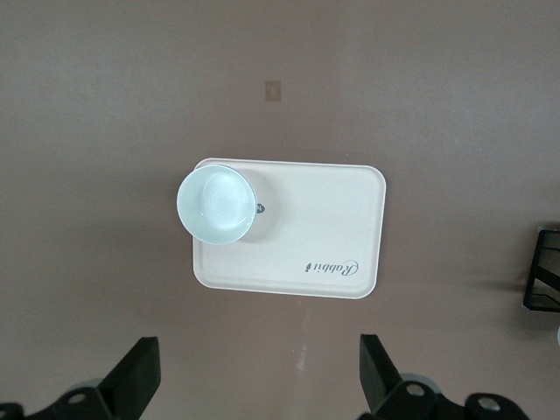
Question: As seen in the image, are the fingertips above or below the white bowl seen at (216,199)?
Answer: Below.

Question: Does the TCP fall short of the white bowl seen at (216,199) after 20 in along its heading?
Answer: No.

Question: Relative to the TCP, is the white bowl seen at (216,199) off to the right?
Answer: No.

